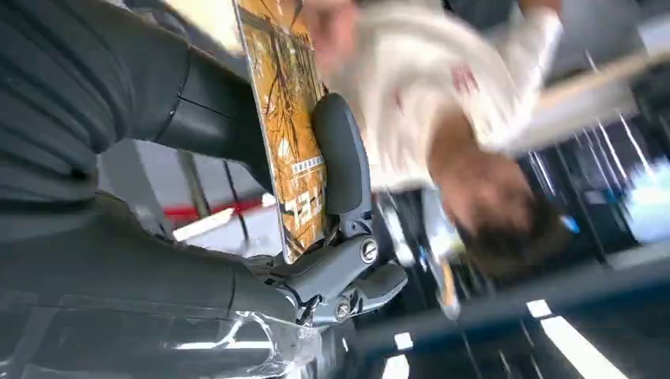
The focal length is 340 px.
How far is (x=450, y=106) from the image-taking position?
772 millimetres

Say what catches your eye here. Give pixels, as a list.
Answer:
- card (288,118)

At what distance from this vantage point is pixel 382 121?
79.0 centimetres

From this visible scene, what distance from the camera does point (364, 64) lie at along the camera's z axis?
0.778 meters

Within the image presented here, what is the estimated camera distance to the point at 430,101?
2.522ft

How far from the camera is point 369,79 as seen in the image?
30.76 inches

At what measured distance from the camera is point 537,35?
2.646 ft

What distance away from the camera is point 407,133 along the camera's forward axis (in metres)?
0.774

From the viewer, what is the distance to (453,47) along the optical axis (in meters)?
0.790
